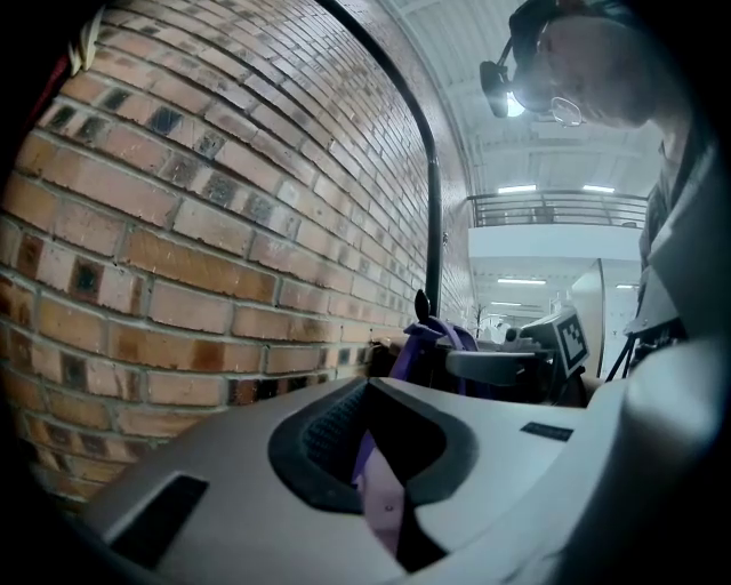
- Pixel column 406, row 377 further away than pixel column 300, row 335? Return JSON.
- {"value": false}
- How far away does pixel column 330, row 211 sit from the point where this was shot, in cm? Return JSON.
- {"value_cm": 37.5}
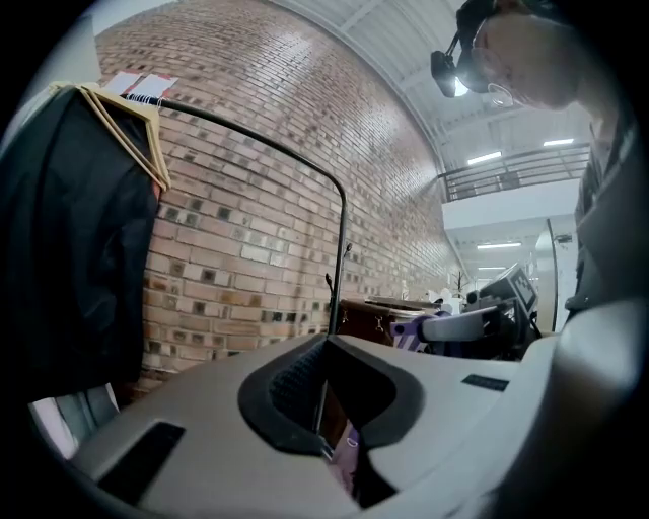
- Pixel column 439, row 257 further away than pixel column 201, row 201? Return JSON.
- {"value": true}
- How far away does the brick wall @ column 254, row 202 sit from the point where this was shot, in cm? Return JSON.
- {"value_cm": 59.8}
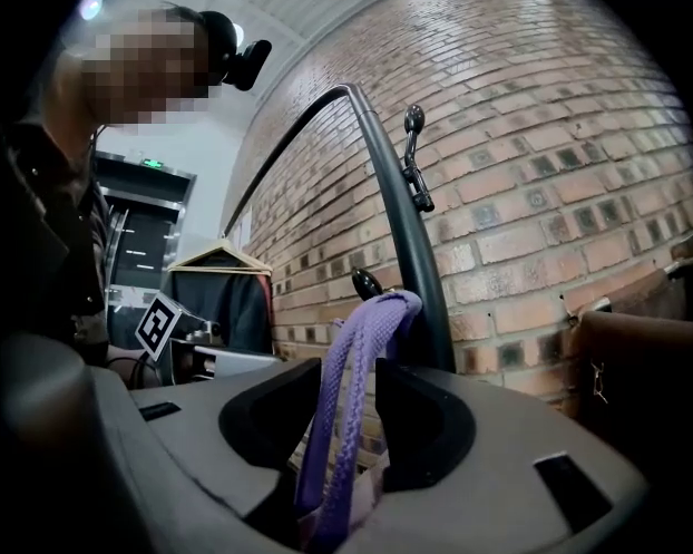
- The rack pole @ column 399, row 212 further away than pixel column 246, row 149? Return JSON.
- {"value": false}
- How far away does pixel column 425, row 288 sit from the point where this was shot, in cm? Return JSON.
- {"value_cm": 11.2}
